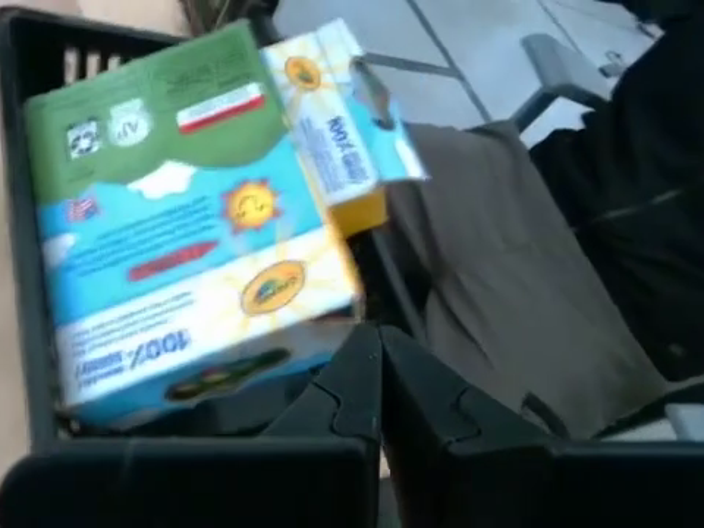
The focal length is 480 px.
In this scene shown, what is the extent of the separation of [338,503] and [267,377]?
0.096 metres

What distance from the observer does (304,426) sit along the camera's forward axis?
0.062m

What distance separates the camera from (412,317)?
166mm

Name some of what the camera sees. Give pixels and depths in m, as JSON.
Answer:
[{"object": "tray", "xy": [24, 294], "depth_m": 0.109}]

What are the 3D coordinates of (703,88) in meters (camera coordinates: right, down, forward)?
(0.439, -0.219, 0.605)

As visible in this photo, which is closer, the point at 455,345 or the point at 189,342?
the point at 189,342

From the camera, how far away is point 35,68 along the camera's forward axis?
0.156 meters

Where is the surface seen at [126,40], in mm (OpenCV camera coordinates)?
(-79, -78, 163)

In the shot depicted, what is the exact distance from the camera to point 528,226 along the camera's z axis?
655mm

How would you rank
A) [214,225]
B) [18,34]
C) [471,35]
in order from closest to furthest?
[214,225]
[18,34]
[471,35]

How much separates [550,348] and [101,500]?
22.97 inches

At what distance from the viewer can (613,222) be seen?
63.2 cm

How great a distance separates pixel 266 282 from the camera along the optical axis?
11.2 cm

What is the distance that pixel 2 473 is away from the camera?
12.9 centimetres

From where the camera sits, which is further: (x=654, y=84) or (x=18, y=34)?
(x=654, y=84)

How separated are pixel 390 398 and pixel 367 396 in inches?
0.56

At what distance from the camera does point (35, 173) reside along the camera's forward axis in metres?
0.128

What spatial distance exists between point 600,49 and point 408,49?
2284 millimetres
